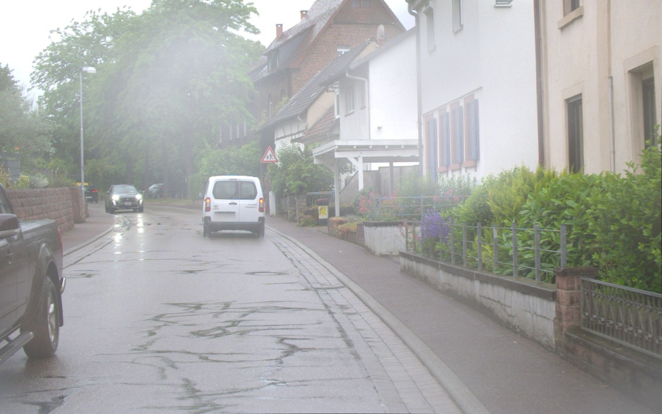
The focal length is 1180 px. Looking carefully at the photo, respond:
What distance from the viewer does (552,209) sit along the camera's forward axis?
1229 centimetres

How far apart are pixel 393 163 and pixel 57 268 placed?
30.2 m

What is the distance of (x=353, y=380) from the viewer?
9.53 meters

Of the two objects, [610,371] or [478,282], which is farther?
[478,282]

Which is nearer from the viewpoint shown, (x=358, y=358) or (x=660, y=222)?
(x=660, y=222)

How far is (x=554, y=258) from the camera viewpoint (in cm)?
1169

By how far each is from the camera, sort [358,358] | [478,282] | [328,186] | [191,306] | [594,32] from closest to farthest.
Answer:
[358,358], [478,282], [191,306], [594,32], [328,186]

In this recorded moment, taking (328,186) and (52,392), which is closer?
(52,392)

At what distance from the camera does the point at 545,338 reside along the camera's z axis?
34.0 feet

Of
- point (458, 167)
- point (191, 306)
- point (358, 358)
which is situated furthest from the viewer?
point (458, 167)

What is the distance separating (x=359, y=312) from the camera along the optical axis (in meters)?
15.1

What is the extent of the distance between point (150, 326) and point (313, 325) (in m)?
1.82

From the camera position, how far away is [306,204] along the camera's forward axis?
45732 mm

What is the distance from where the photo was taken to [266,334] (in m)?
12.5

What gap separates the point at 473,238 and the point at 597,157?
11.6 feet

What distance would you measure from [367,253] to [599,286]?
1617 cm

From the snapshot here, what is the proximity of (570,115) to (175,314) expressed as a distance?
26.1ft

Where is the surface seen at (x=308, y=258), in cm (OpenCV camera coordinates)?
(-45, 119, 2538)

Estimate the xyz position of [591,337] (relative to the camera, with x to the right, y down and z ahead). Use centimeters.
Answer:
(208, 106, 935)

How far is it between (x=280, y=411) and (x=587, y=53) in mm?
11280

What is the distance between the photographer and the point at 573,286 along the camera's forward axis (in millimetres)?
9505

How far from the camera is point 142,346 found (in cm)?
1151

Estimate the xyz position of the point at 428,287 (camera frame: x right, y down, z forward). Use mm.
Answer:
(1450, 1217, 17161)
